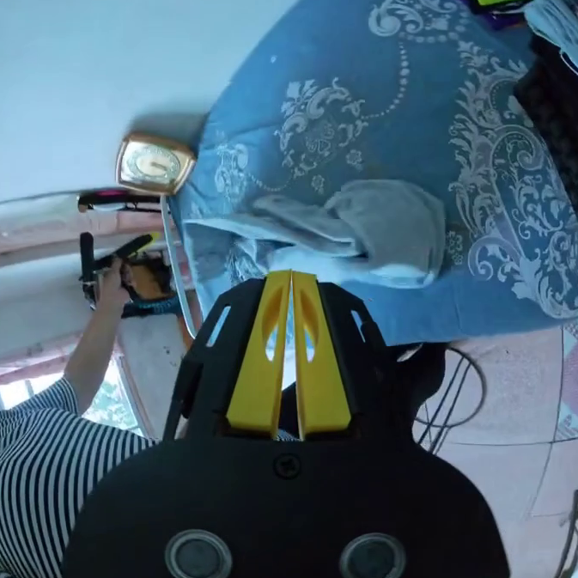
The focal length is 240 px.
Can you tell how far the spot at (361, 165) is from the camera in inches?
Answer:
16.5 inches
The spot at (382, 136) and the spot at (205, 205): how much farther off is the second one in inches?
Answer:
22.1 inches
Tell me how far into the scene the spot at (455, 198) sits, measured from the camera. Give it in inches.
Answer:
12.1 inches
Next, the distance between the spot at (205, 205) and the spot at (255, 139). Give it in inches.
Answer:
16.0 inches
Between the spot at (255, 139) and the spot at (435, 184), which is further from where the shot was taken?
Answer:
the spot at (255, 139)
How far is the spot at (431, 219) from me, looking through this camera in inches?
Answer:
13.6 inches
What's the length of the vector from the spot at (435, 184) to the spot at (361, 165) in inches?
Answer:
6.0 inches
